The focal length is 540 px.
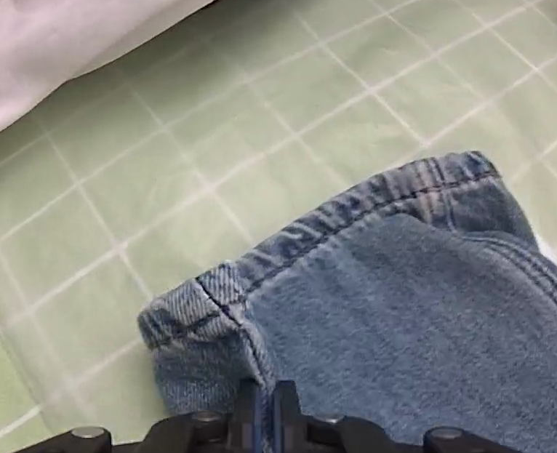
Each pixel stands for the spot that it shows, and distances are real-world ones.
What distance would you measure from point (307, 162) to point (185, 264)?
0.231 ft

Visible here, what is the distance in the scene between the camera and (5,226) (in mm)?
225

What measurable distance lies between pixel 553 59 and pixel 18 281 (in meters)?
0.303

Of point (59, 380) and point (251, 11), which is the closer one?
point (59, 380)

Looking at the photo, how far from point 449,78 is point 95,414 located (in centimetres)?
22.9

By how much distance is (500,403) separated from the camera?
0.552 feet

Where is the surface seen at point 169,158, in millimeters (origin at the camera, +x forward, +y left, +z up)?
(240, 49, 31)

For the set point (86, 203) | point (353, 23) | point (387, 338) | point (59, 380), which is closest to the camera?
point (387, 338)

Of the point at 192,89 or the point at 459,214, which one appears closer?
the point at 459,214

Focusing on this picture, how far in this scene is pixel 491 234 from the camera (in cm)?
19.6

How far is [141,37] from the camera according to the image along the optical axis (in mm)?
223

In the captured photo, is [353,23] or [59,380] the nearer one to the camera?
[59,380]

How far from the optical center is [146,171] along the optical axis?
0.237 m

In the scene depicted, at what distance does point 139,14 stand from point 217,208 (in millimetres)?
89

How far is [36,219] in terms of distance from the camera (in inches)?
8.93

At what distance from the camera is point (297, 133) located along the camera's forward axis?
246 mm

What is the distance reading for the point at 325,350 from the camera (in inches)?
6.83

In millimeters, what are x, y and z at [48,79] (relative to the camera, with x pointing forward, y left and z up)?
(216, 100, 65)

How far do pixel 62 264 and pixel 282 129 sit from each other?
0.377 ft

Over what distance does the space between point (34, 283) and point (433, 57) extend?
0.224m

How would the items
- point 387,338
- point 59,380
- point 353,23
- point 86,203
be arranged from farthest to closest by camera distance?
point 353,23
point 86,203
point 59,380
point 387,338

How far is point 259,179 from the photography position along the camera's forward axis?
0.236m

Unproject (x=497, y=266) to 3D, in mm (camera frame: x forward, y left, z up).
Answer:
(183, -78, -14)
